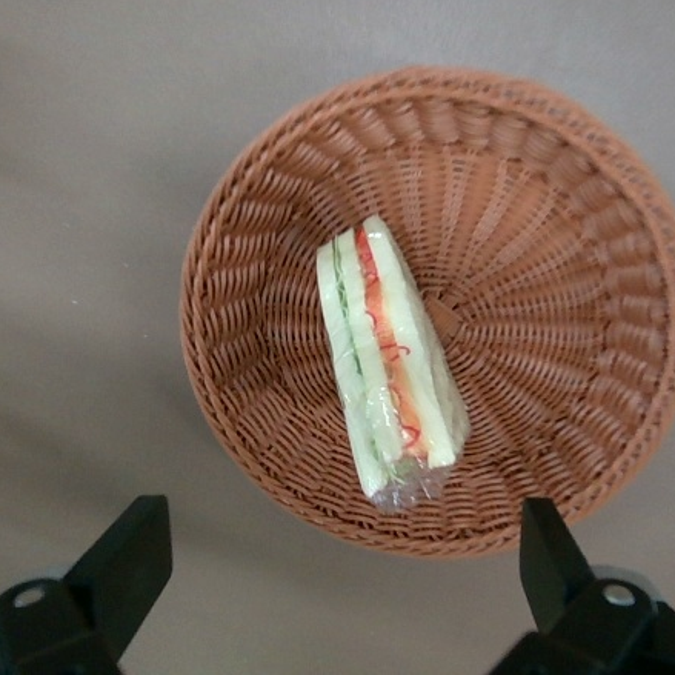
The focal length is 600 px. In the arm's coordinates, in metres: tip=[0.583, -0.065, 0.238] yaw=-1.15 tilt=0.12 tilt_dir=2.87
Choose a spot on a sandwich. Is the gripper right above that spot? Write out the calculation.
Sandwich: at (388, 360)
Spot straight below the gripper: (392, 339)
Error right in the picture ≈ -0.001 m
Error up in the picture ≈ -0.009 m
Picture right, in the arm's axes = (cos(yaw), sin(yaw)) = (cos(-1.15), sin(-1.15)) = (0.408, -0.913)
Picture up, in the arm's axes = (-sin(yaw), cos(yaw)) = (0.913, 0.408)
Move = error right × picture right + error up × picture up = -0.001 × (0.408, -0.913) + (-0.009) × (0.913, 0.408) = (-0.009, -0.003) m
Goal = tip + move = (0.583, -0.065) + (-0.009, -0.003) = (0.574, -0.068) m
Distance to move = √((-0.009)² + (-0.003)²) = 0.009 m
Lined up (within 0.02 m)? 0.009 < 0.02, so yes
